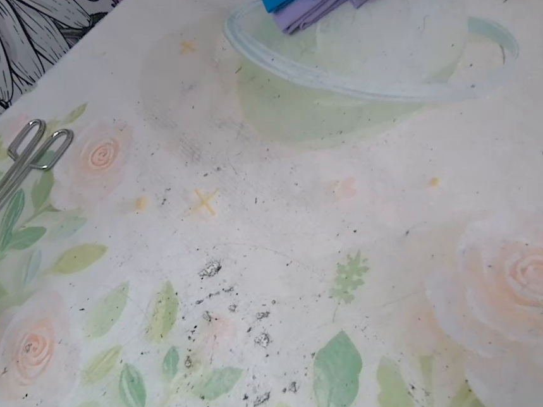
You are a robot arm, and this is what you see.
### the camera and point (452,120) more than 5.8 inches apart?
Yep.

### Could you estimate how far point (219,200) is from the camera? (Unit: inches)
13.7 inches.

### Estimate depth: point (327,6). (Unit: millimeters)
401 millimeters.

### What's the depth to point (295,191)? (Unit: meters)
0.324 meters.

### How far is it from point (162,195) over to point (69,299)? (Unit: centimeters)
10.9 centimeters.

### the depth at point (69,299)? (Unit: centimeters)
35.6 centimeters.

